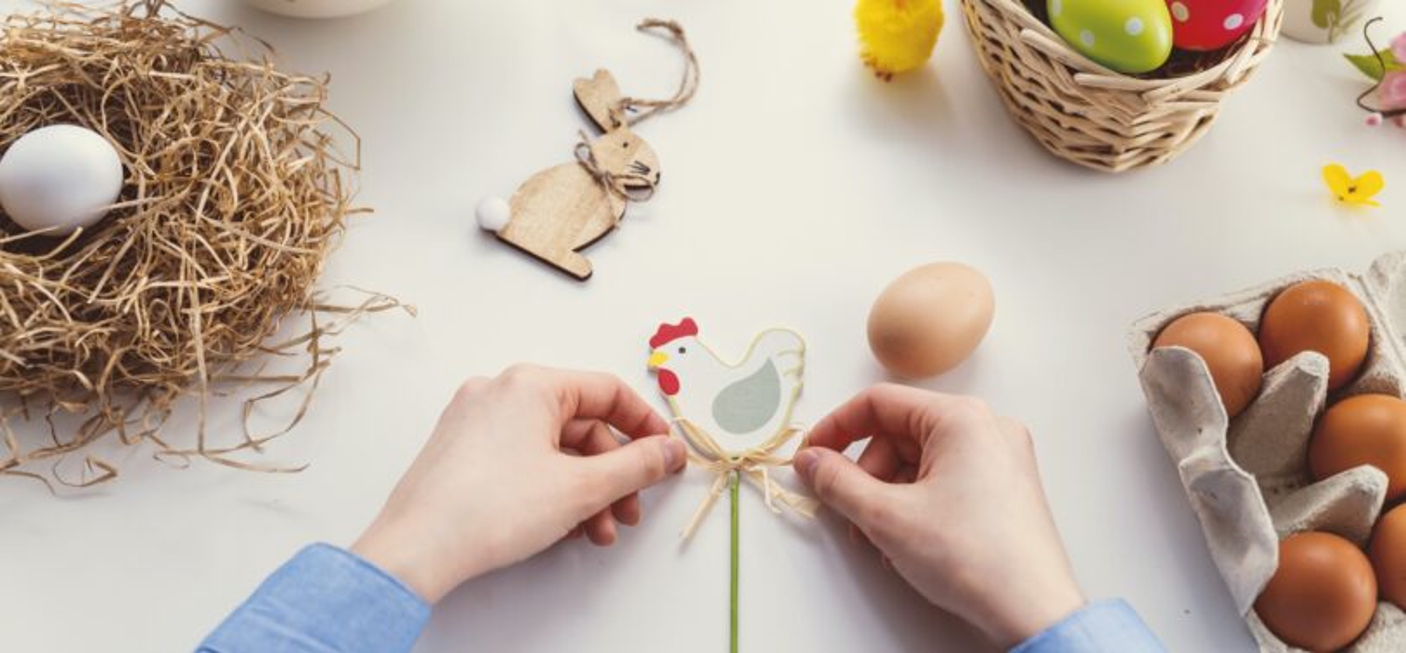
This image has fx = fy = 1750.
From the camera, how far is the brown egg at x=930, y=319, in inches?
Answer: Roughly 28.4 in.
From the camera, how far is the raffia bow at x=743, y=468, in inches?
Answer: Roughly 28.9 in.
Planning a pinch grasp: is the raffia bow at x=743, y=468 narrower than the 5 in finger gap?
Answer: Yes
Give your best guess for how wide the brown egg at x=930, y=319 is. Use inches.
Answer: 1.7 in wide.
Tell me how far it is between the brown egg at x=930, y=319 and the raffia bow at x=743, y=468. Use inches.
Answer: Approximately 3.9 in.
